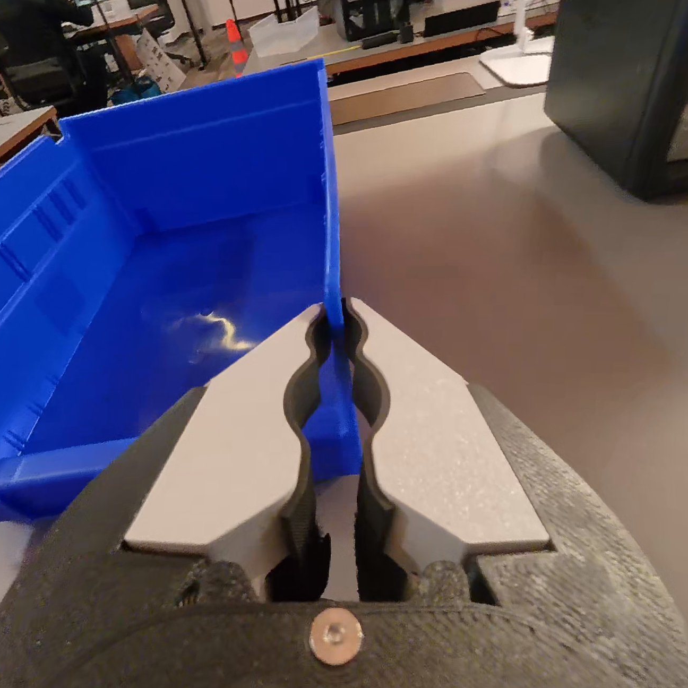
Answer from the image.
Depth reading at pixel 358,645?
About 2.0 inches from the camera.
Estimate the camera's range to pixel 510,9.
Somewhere near 61.3 inches.
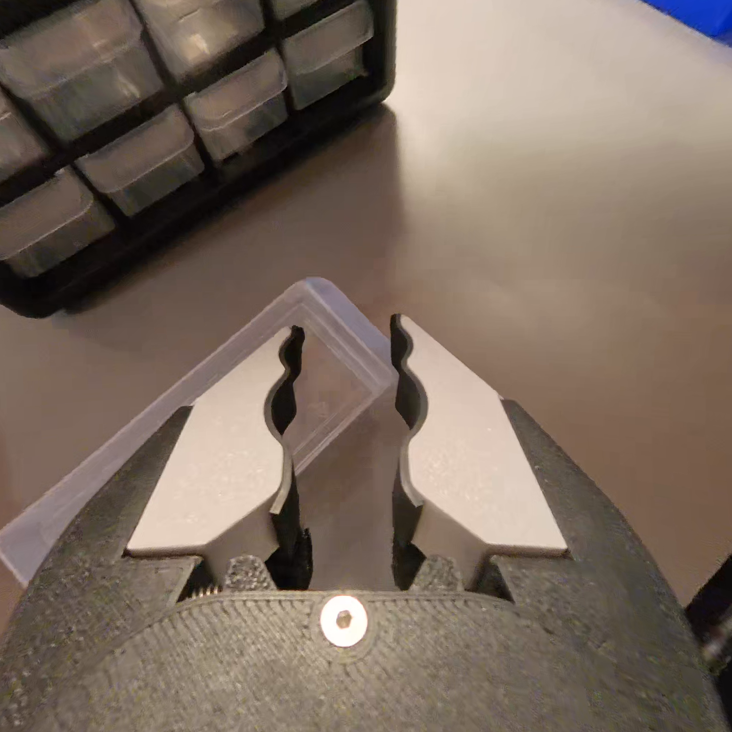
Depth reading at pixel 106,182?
About 7.1 inches from the camera.
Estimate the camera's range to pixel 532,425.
Somewhere near 3.5 inches.
